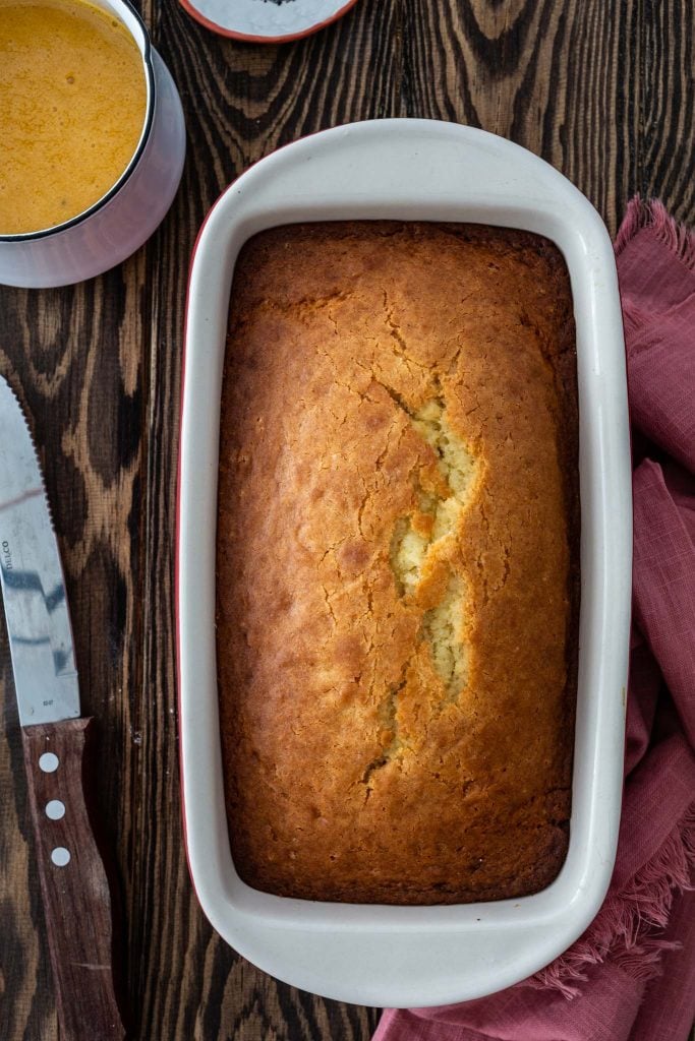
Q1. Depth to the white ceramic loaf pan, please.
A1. Roughly 49.4 cm

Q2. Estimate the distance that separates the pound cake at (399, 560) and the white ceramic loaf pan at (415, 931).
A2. Roughly 12.4 cm

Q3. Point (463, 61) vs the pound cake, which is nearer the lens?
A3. The pound cake

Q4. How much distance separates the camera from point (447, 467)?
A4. Roughly 50.5 cm

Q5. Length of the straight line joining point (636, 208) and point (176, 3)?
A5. Roughly 19.8 cm

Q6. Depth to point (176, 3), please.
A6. Roughly 58.4 cm

